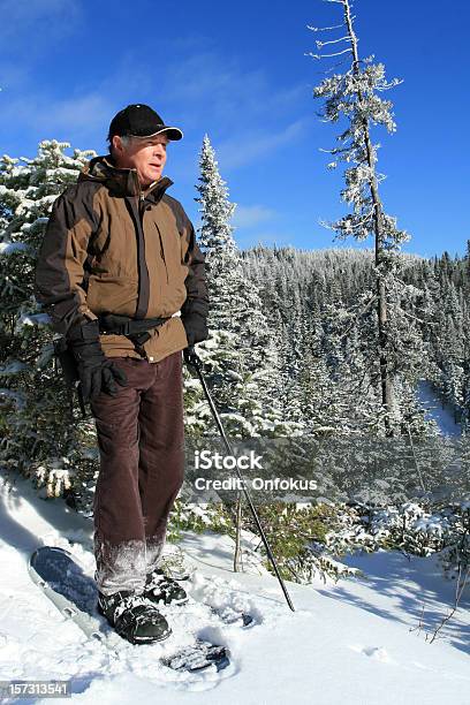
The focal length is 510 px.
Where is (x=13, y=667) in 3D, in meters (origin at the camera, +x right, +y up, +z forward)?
(-0.90, -1.29, 2.07)

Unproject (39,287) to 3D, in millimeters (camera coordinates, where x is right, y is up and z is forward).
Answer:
(-970, 323, 2516)

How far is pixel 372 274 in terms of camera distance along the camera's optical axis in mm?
14578

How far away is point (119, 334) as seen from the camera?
2.72 m

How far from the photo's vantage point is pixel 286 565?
522cm

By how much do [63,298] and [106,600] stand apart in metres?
1.56

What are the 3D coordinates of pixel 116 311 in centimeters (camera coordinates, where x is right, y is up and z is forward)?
(-63, 22, 271)

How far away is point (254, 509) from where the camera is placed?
128 inches

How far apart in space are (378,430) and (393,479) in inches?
111

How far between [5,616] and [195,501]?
279 cm

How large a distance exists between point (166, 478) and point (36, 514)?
154 cm

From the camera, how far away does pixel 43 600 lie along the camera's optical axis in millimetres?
2725

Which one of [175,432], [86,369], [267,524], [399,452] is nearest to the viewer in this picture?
[86,369]

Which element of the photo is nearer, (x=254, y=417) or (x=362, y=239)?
(x=254, y=417)

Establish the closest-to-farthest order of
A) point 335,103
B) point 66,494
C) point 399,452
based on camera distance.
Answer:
point 66,494
point 399,452
point 335,103

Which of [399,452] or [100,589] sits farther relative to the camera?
[399,452]

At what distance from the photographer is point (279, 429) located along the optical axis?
595 centimetres

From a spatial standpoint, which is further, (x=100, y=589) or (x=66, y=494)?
(x=66, y=494)

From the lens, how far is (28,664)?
6.94 feet

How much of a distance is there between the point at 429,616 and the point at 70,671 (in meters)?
5.28

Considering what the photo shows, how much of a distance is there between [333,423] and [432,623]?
47.5 ft

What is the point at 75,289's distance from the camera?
8.40ft

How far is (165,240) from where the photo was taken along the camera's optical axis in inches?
115
